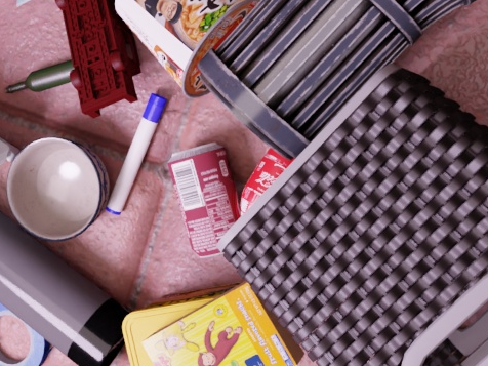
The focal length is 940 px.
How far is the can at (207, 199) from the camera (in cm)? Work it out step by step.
Opposite edges: (188, 148), (218, 252)
True size across the view: about 11.5 cm
Apparent size = sqrt((218 - 188)^2 + (252 - 148)^2) = 108 px
Distance = focal length * true size / apparent size = 940 * 11.5 / 108 = 100.1 cm
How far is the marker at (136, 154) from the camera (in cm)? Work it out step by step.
Opposite edges: (160, 95), (112, 214)
True size across the view: about 14.4 cm
Apparent size = sqrt((160 - 112)^2 + (214 - 95)^2) = 128 px
Distance = focal length * true size / apparent size = 940 * 14.4 / 128 = 105.8 cm
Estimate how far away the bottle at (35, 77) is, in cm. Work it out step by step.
Opposite edges: (5, 90), (73, 69)
True size across the view: about 8.1 cm
Apparent size = sqrt((73 - 5)^2 + (90 - 69)^2) = 71 px
Distance = focal length * true size / apparent size = 940 * 8.1 / 71 = 107.2 cm
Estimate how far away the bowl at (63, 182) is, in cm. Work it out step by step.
Opposite edges: (55, 137), (55, 241)
True size across the view: about 11.7 cm
Apparent size = 241 - 137 = 104 px
Distance = focal length * true size / apparent size = 940 * 11.7 / 104 = 105.8 cm
